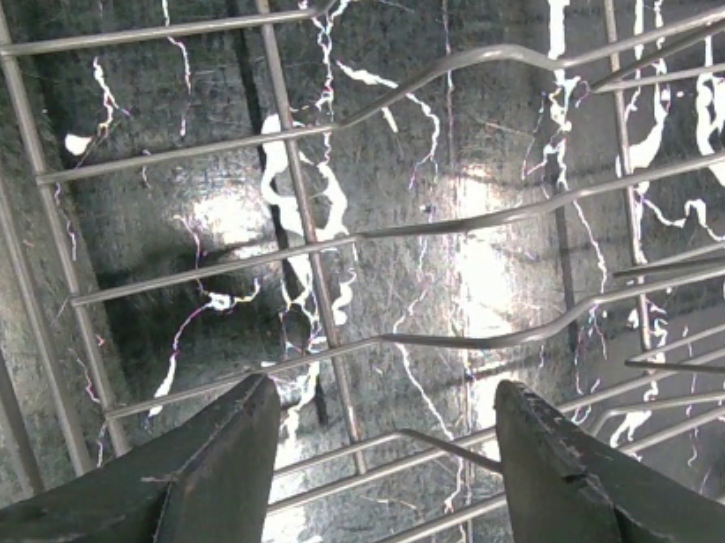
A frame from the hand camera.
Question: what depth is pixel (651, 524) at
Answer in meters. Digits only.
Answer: 0.073

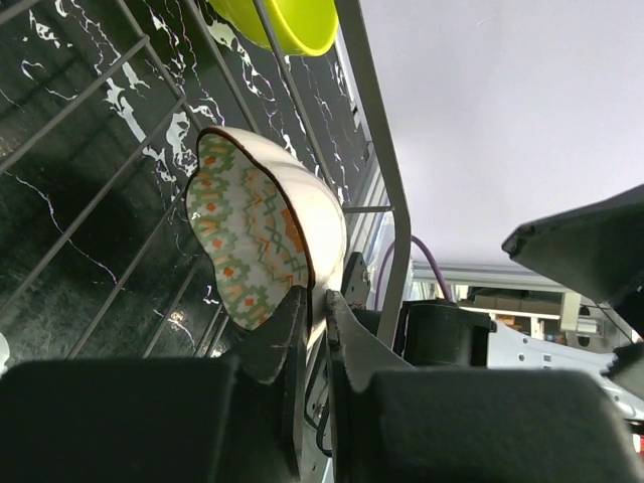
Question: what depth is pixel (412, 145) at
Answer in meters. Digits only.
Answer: 0.597

